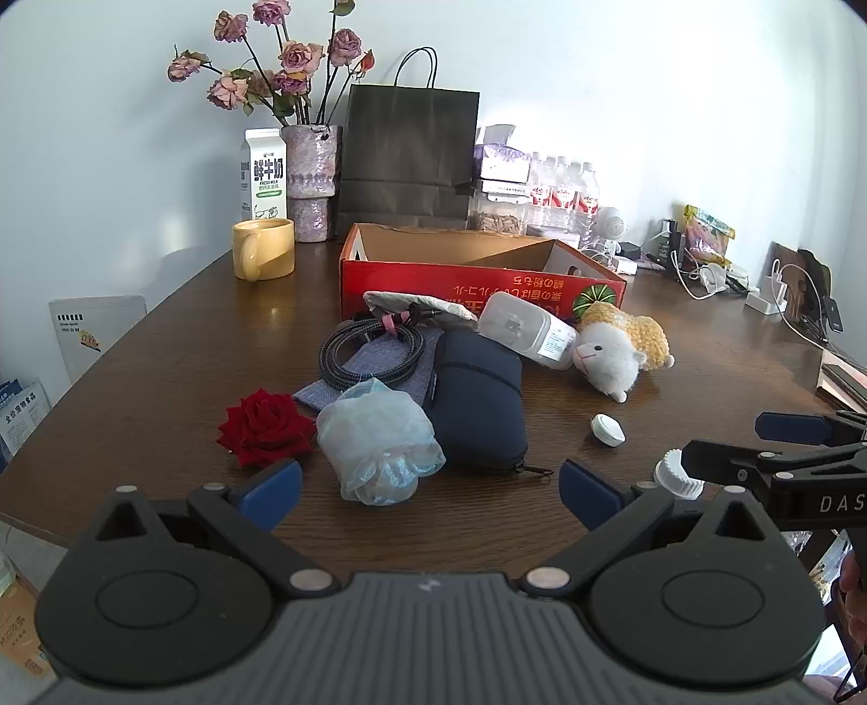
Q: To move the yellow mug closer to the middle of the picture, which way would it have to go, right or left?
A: right
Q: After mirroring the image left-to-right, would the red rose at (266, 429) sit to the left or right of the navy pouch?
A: right
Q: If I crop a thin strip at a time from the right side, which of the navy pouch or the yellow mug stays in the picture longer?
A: the yellow mug
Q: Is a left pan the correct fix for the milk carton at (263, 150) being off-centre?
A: yes
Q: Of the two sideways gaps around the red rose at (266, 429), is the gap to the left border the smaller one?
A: yes
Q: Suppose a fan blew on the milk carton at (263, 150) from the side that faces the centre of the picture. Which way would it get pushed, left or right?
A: left
